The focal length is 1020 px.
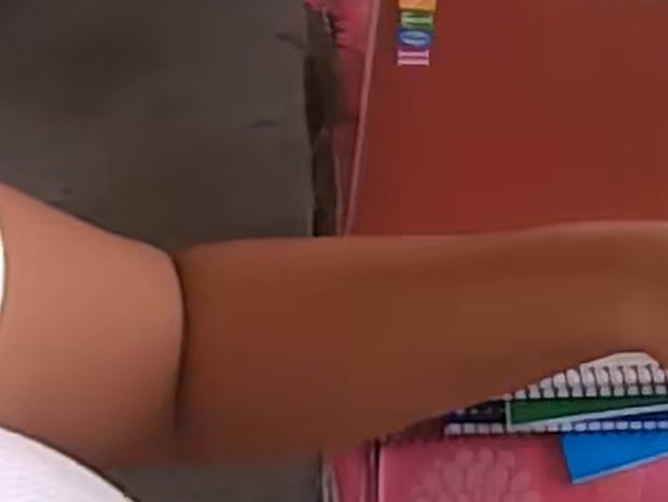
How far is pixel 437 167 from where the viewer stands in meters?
0.588

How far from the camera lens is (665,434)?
463 millimetres

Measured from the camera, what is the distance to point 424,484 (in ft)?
1.585

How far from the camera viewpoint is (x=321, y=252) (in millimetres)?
375

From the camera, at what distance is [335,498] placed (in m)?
0.485

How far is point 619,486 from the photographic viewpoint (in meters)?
0.462

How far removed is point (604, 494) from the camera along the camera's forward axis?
1.516 ft

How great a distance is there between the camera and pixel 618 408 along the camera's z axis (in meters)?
0.462
